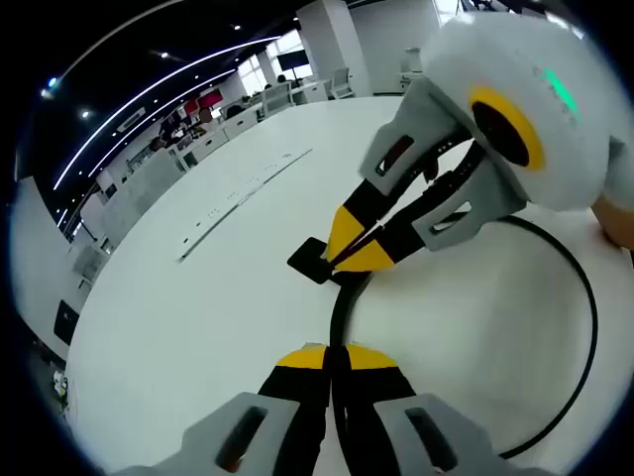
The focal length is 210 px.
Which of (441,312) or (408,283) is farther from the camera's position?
(408,283)

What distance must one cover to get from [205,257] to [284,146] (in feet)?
1.01

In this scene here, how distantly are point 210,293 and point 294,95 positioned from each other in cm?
289.9

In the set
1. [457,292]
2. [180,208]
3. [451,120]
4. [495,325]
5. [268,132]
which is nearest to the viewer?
[451,120]

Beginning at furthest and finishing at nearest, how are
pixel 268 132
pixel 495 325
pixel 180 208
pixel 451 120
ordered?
pixel 268 132, pixel 180 208, pixel 495 325, pixel 451 120

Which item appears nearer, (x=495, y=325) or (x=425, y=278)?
(x=495, y=325)

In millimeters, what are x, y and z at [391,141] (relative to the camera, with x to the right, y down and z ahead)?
(30, -54, 96)

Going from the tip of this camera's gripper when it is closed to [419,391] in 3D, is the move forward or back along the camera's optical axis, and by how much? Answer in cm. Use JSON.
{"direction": "back", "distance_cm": 3.1}

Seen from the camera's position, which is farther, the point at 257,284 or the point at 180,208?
the point at 180,208

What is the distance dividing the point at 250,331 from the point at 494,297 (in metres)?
0.19

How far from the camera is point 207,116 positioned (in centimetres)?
267.2

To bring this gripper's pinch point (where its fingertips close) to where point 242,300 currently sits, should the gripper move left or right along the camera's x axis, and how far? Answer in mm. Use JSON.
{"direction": "left", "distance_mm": 80}

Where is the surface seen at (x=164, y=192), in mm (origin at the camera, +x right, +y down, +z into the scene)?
(-704, -219, 649)

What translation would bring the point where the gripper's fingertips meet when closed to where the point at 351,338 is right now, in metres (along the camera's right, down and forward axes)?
(0.015, 0.012, 0.005)

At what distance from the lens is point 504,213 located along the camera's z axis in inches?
3.24

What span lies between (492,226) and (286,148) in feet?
1.32

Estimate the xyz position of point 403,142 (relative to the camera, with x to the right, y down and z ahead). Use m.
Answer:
(0.036, -0.052, 0.093)

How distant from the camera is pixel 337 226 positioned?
0.438 feet

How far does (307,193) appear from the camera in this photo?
0.26 metres

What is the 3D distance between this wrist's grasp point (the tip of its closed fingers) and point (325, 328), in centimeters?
1.7

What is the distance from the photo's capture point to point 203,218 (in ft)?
0.98

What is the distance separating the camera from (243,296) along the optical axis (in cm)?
17.7

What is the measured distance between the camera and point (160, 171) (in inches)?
24.19

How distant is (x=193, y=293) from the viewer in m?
0.20

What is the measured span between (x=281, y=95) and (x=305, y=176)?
7.939 feet

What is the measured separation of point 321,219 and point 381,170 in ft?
0.38

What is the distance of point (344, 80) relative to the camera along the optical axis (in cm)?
255.9
